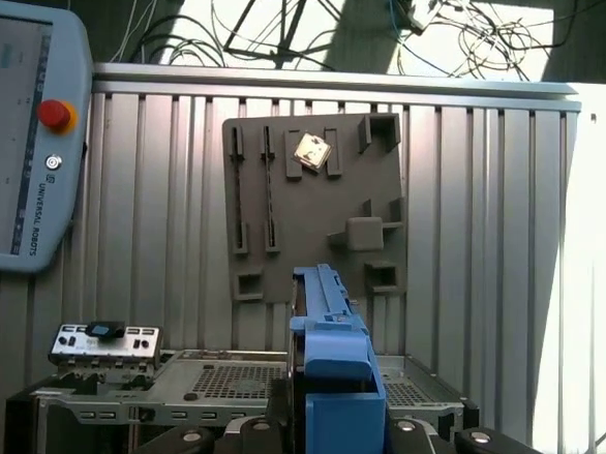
> Guess how far the point at (225, 315) is from the lens. Report lengths in cm.
Approximately 47.7 centimeters.
> i need the depth for the point at (122, 108)
Report lengths in cm.
I'd say 48.5 centimeters.
> Does the gap between the lens and the point at (317, 212) exceed 100 centimeters?
nope
> Give an estimate of the distance between the point at (122, 108) and the point at (225, 315). Report lengths in cm.
Somewhere around 27.5 centimeters.
> How far does the point at (163, 300) lie from the point of view of this shot? Report lengths in cm.
47.4 centimeters.
> For this image, determine the depth of the point at (414, 221). Report lengths in cm.
About 49.6 centimeters from the camera.
> Distance of the point at (599, 442) from the lens? Report lengths in cm.
49.4 centimeters, roughly.
> Distance of the point at (549, 133) from the lens? Report lengths in cm.
51.1 centimeters or so.
